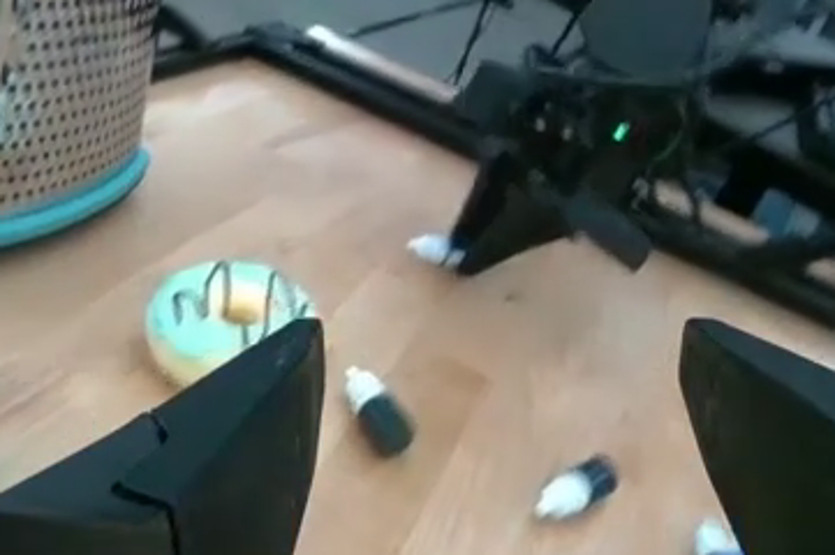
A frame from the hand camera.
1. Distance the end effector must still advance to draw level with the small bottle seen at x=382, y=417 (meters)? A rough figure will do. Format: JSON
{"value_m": 0.20}
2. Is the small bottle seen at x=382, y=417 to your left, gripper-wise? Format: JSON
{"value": true}
